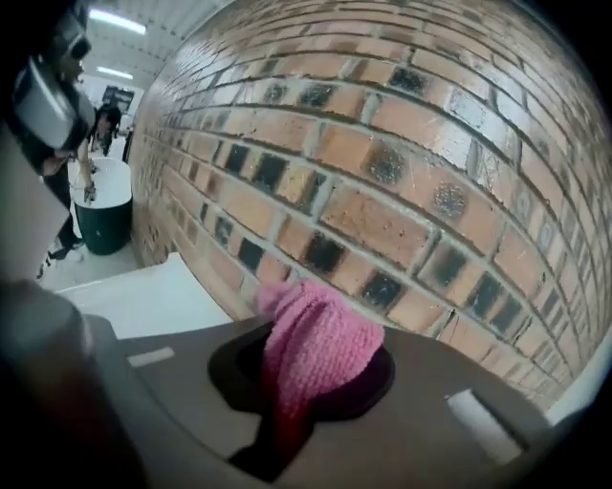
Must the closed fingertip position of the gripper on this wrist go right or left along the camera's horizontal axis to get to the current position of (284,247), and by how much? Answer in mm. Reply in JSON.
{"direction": "left", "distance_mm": 22}

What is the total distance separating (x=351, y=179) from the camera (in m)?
0.14

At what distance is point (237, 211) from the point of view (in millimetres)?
211

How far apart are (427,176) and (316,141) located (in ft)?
0.41

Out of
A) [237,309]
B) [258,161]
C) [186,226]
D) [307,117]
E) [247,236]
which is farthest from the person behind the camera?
[186,226]

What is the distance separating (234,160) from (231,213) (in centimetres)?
8.6

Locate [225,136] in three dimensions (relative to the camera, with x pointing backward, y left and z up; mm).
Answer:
(-206, 146, 189)

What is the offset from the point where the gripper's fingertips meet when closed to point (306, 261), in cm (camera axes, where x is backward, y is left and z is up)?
(-6.9, -0.7, 2.8)

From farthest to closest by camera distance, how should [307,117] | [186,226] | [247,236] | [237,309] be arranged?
1. [186,226]
2. [237,309]
3. [247,236]
4. [307,117]

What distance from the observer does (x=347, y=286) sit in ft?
0.52

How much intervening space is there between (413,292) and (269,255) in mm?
184

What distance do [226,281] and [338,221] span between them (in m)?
0.23

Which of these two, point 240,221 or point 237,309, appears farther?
point 237,309

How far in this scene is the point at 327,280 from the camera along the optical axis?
168 mm

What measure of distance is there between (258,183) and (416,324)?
0.27 meters

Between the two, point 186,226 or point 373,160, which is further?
point 186,226

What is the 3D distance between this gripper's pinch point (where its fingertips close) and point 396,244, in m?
0.11

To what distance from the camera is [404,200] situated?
0.12 metres

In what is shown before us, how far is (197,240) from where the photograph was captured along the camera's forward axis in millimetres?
274

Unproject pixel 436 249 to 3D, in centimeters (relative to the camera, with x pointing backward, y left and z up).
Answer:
(-11.7, -13.1, -0.9)

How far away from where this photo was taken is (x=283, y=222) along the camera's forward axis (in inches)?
7.10

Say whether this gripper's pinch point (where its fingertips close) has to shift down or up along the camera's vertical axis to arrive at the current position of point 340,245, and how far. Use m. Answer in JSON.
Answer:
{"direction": "up", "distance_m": 0.047}

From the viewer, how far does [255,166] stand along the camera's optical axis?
187 millimetres

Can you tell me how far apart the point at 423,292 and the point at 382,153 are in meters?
0.15

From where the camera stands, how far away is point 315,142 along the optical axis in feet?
0.49

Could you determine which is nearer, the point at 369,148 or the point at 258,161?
the point at 369,148

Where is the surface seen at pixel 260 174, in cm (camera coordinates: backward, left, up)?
(-18.5, 6.4, 9.2)
